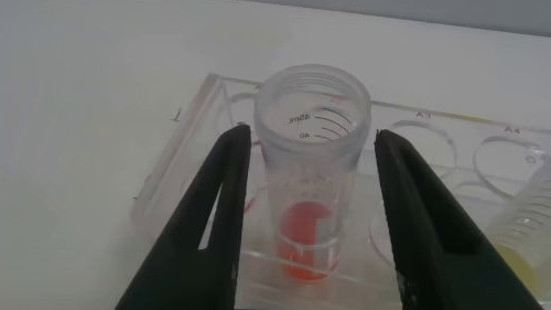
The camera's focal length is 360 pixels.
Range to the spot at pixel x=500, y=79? 0.263 m or so.
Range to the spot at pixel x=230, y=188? 0.110 m or so.
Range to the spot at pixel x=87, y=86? 0.292 m or so.
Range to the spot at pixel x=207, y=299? 0.078 m or so.
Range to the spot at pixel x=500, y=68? 0.269 m or so.
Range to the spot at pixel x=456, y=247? 0.089 m or so.
